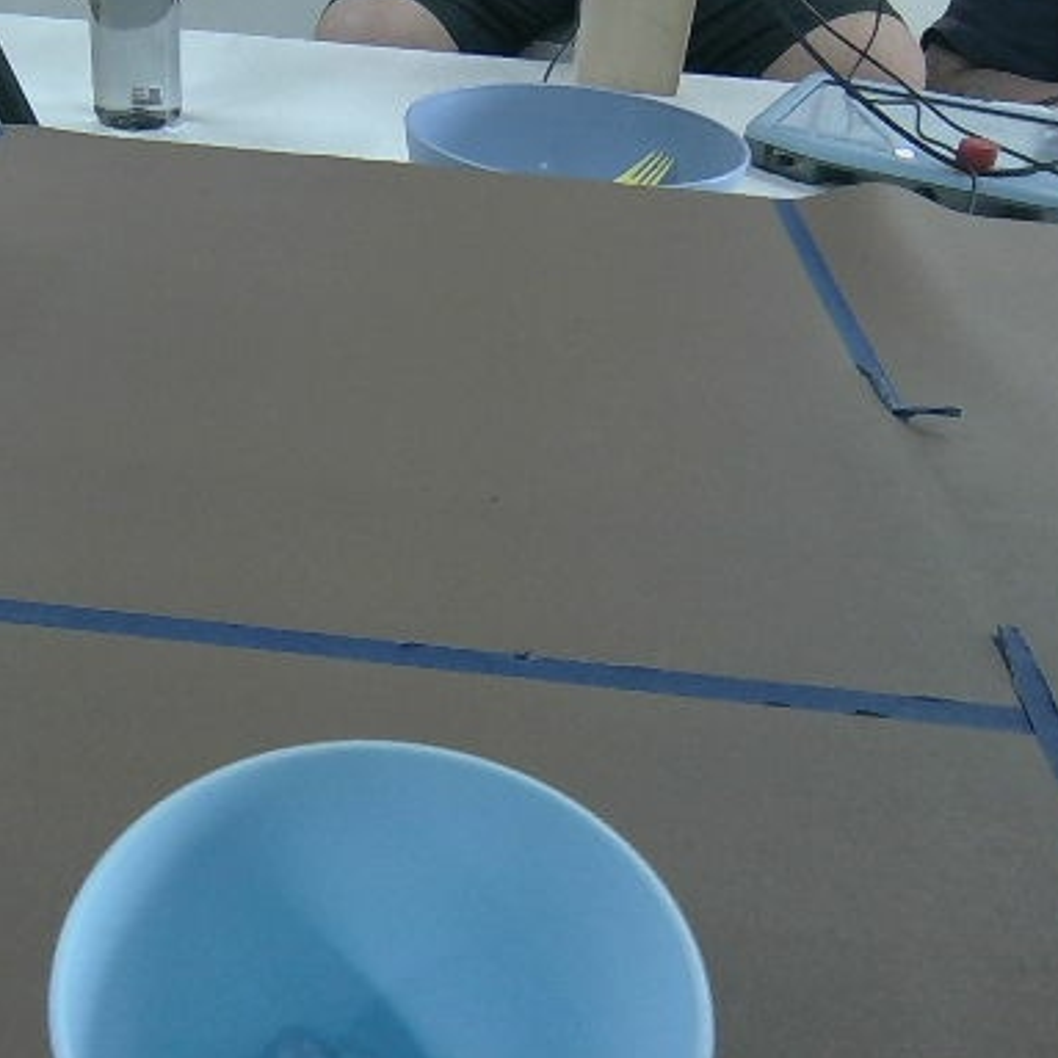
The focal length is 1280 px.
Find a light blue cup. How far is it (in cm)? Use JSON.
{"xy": [407, 899], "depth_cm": 19.1}
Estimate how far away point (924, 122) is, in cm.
100.8
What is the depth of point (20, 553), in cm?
36.5
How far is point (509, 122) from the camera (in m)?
0.799
